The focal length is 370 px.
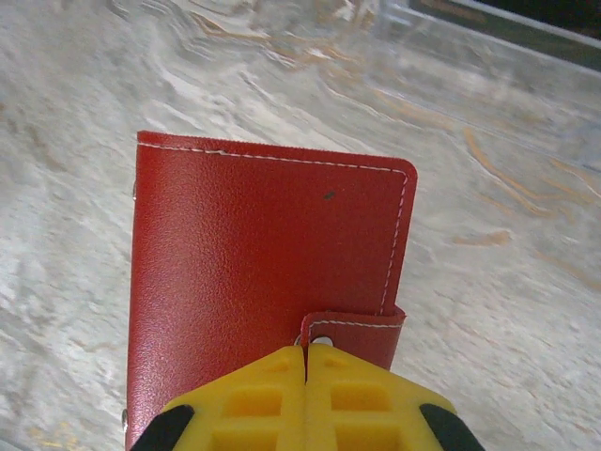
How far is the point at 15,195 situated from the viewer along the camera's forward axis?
212mm

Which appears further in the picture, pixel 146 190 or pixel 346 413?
pixel 146 190

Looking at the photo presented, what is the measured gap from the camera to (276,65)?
0.587 ft

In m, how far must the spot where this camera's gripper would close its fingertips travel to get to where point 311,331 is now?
0.009

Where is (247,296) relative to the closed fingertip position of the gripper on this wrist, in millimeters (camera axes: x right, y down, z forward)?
(-15, -17, 1)

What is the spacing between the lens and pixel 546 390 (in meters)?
0.161

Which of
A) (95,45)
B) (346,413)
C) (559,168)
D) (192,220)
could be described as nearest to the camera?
(346,413)

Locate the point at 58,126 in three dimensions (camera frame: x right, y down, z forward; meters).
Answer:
(-0.137, -0.056, 0.204)

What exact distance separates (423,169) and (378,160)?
8.8 centimetres

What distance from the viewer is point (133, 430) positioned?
0.103 m

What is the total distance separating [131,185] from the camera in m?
0.197

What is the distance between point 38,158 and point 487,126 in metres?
0.238

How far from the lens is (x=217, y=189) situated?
89 millimetres

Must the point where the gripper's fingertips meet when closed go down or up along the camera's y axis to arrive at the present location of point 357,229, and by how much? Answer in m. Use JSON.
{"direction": "up", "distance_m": 0.034}

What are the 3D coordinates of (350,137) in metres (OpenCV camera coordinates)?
(0.023, -0.042, 0.173)

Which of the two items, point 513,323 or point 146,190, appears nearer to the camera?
point 146,190

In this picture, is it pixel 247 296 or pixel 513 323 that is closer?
pixel 247 296

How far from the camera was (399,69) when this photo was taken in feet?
0.550

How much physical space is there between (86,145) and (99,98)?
27 mm

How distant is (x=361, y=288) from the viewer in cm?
9.4

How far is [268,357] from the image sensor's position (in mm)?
83

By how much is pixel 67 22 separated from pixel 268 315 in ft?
0.690

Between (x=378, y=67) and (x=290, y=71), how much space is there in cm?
4.2

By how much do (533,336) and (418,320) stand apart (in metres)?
0.050

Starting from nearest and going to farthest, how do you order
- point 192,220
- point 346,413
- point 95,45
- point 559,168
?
point 346,413 → point 192,220 → point 559,168 → point 95,45

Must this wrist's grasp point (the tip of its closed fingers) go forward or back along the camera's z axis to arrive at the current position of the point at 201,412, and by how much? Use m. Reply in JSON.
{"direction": "back", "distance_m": 0.031}

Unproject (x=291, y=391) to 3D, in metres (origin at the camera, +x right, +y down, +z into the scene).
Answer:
(-0.002, 0.031, 0.069)
